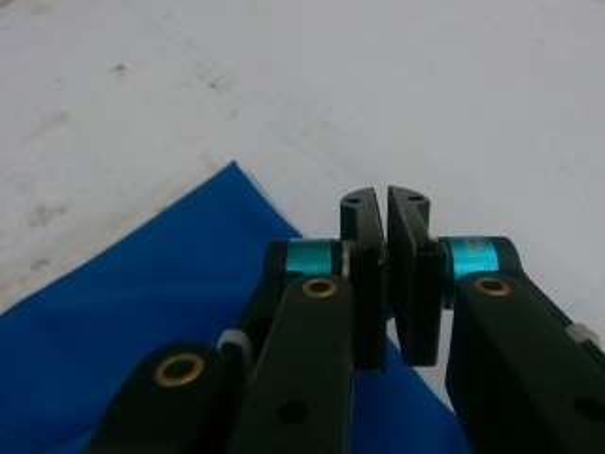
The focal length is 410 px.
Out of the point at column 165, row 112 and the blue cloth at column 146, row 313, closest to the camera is the blue cloth at column 146, row 313.
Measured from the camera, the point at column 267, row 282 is 4 in away.
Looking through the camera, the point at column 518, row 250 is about 7 in away.
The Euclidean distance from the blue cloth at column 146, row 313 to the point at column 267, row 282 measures 5 in.
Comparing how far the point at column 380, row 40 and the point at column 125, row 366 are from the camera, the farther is the point at column 380, row 40.
